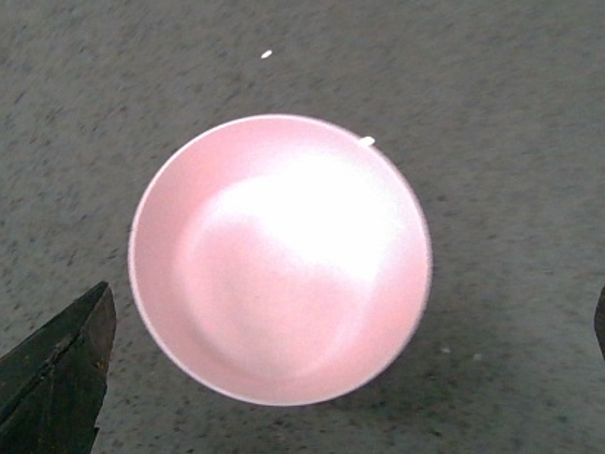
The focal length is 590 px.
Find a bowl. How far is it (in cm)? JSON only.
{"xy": [278, 256], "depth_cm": 27.3}
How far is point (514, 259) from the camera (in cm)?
28.6
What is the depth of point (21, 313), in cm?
25.3
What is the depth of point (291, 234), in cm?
27.7
